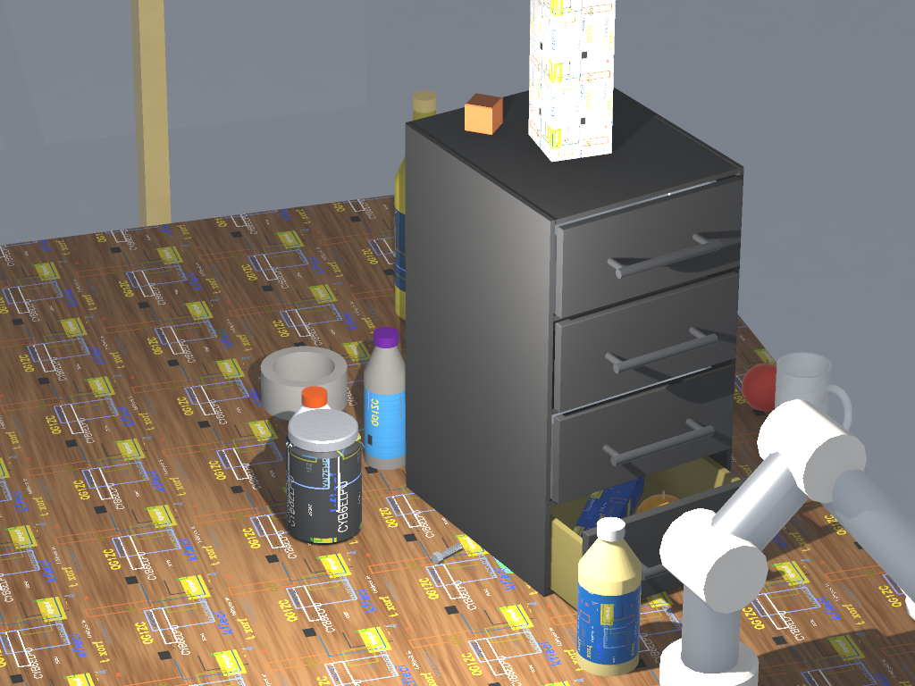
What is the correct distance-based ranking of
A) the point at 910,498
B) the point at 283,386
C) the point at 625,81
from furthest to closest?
the point at 625,81, the point at 910,498, the point at 283,386

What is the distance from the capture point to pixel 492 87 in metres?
7.729

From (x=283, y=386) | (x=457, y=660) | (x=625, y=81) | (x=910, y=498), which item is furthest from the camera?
(x=625, y=81)

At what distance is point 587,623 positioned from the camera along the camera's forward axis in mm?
4185

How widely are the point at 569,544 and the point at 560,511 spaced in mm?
210

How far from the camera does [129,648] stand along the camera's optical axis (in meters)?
4.250

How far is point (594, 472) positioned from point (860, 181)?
10.334 ft

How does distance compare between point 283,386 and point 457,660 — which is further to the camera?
point 283,386

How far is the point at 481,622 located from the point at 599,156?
0.533 meters

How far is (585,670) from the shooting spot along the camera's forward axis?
4214mm

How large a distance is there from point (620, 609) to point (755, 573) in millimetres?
165

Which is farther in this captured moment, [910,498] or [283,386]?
[910,498]

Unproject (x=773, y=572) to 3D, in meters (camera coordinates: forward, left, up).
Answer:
(4.399, -0.359, -0.261)

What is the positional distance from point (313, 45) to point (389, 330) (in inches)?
134.76

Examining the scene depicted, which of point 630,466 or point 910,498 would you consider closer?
point 630,466

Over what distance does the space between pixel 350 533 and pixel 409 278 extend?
302 mm

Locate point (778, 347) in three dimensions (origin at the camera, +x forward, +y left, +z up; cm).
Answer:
(676.1, -56.1, -0.7)

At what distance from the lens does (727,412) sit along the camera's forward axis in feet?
14.345

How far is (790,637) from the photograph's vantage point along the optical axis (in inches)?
168.38

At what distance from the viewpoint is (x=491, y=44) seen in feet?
25.992

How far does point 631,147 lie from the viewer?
429.3 cm

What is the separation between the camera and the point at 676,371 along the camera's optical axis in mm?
4303

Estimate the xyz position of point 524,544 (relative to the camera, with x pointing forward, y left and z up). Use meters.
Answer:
(4.356, -0.075, -0.227)
